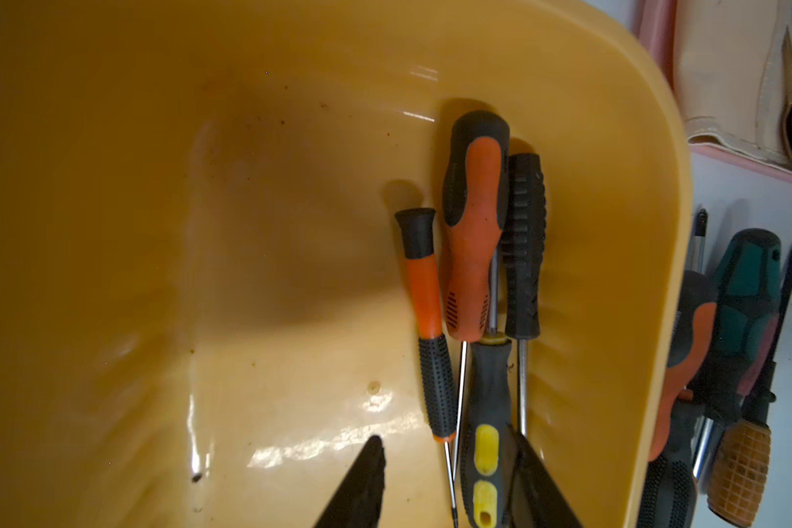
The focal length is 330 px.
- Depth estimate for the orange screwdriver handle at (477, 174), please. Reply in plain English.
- The orange screwdriver handle at (477, 174) lies at roughly 0.119 m from the camera.
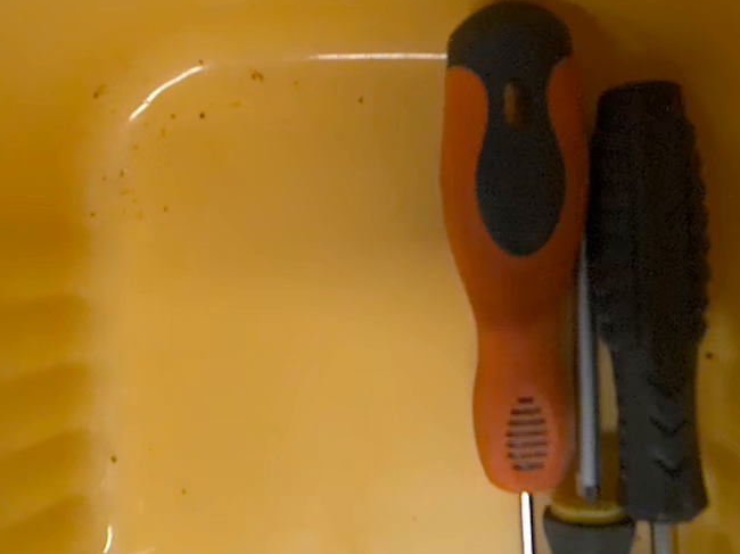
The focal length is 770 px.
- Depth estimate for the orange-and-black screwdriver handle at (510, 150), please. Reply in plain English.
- The orange-and-black screwdriver handle at (510, 150) lies at roughly 0.130 m from the camera.
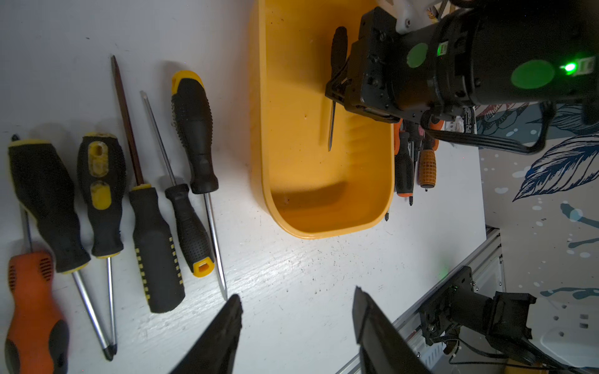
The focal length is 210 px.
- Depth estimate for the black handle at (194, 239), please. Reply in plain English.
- The black handle at (194, 239) lies at roughly 0.175 m from the camera.
